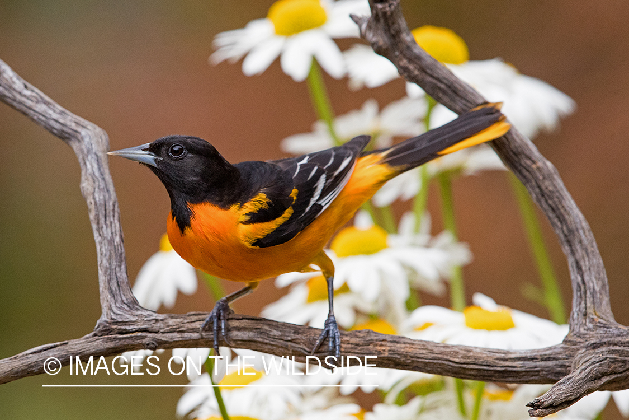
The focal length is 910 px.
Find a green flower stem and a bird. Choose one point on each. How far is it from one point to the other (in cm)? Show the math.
Green flower stem: pixel (539, 252), depth ≈ 43.2 cm
Bird: pixel (283, 203), depth ≈ 35.9 cm
Gap across the image ≈ 12.1 cm
Depth gap = 43.2 − 35.9 = 7.3 cm
Distance = √(gap across the image² + depth gap²) = √(12.1² + 7.3²) = 14.1 cm
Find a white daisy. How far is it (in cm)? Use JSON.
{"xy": [481, 75], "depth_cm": 43.8}
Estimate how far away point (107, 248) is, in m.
0.37
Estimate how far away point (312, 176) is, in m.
0.37
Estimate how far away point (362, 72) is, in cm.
43.4
